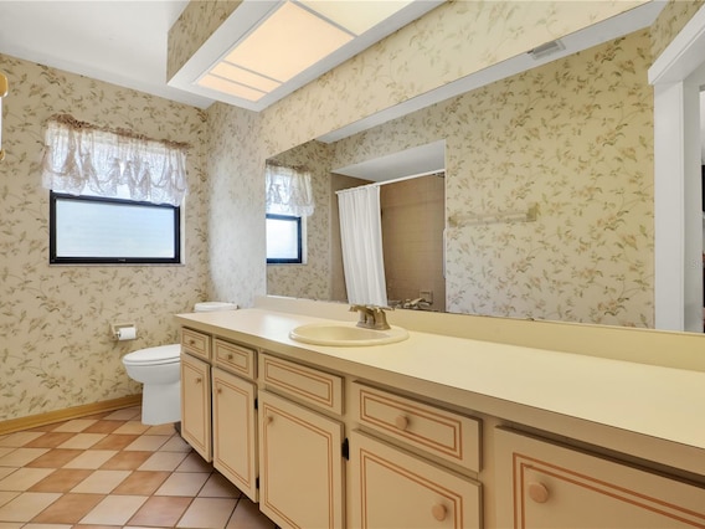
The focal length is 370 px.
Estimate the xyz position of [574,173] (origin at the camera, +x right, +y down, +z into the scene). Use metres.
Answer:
(0.68, -0.28, 1.19)

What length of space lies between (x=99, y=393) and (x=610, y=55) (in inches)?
139

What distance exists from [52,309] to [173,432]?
1.23 metres

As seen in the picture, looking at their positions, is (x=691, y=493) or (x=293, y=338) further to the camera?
(x=293, y=338)

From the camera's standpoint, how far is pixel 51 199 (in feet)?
8.49

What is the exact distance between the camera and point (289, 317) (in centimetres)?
206

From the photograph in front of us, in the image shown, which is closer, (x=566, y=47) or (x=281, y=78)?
(x=566, y=47)

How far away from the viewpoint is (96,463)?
80.6 inches

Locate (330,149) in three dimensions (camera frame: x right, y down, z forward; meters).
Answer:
(-0.12, -0.62, 2.03)

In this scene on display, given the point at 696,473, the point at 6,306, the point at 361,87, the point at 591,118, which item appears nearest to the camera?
the point at 696,473

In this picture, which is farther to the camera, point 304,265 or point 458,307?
point 304,265

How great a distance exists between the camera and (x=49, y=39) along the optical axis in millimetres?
2276

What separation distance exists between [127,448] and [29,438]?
0.72 metres

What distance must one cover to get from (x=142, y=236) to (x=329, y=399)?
2.59 metres

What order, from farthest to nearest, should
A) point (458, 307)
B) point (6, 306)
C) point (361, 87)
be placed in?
point (6, 306) > point (361, 87) > point (458, 307)

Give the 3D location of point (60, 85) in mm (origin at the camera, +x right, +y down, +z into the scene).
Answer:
(-2090, -1280, 2578)

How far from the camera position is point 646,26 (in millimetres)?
1089

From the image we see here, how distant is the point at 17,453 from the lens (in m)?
2.14

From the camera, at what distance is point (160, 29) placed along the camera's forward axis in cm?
222

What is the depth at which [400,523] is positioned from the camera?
0.98m

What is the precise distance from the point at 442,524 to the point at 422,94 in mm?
1534

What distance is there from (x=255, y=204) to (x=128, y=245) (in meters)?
1.20

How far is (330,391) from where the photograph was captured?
117cm
